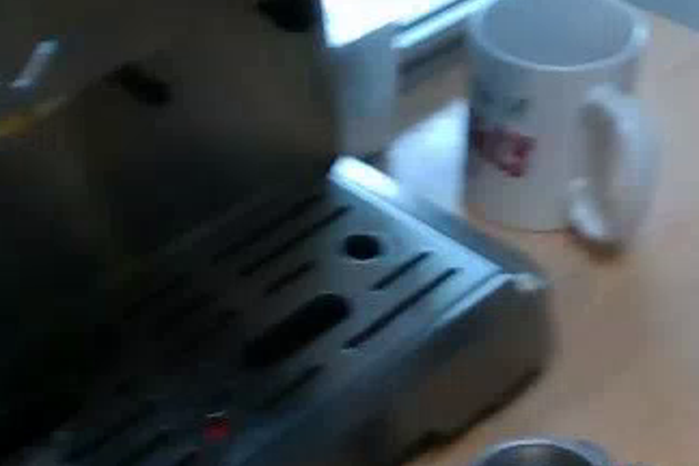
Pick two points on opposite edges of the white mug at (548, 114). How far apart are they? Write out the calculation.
True size ≈ 8.7 cm
Endpoints: (471, 113), (648, 117)
Size in the image = √((648 − 471)² + (117 − 113)²) = 177 px
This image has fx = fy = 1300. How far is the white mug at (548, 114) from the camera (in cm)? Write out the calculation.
Distance from the camera = focal length × true size / size in the image = 1300 × 8.7 / 177 = 63.9 cm
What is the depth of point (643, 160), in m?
0.586
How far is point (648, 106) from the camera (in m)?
0.740
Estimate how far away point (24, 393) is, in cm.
48.9
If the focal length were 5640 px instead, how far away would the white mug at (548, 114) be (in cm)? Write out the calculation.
Distance from the camera = focal length × true size / size in the image = 5640 × 8.7 / 177 = 277.2 cm
